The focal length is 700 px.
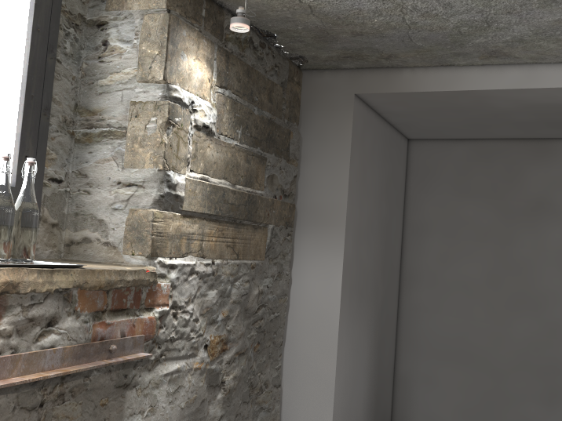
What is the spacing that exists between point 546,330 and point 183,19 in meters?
3.17

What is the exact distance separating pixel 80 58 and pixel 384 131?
2162 mm

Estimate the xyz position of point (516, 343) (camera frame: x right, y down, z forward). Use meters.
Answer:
(1.53, 0.87, 4.52)

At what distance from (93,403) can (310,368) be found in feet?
5.31

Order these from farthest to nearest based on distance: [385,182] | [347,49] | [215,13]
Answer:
[385,182], [347,49], [215,13]

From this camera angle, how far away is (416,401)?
474 centimetres

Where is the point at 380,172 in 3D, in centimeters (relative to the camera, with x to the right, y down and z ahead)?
(60, -23, 422)

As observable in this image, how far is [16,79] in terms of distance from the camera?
2.34m

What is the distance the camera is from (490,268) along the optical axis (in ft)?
15.2

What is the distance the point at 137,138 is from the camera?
2520 mm

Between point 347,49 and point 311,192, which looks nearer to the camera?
point 347,49

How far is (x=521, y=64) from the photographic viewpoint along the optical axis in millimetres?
3332

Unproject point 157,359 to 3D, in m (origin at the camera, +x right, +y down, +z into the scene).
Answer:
(-0.44, 0.53, 2.51)

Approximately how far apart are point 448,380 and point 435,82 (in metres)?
2.17

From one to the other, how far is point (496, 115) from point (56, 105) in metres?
2.51

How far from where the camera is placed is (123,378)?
231 centimetres

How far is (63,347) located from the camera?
1989mm

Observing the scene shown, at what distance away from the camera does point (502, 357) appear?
4.55 meters

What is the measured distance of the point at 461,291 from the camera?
4.68m

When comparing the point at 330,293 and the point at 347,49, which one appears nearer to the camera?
the point at 347,49

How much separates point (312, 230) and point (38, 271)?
1.96 metres

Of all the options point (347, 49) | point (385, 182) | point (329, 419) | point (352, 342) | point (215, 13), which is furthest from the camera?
point (385, 182)

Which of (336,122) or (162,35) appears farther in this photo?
(336,122)
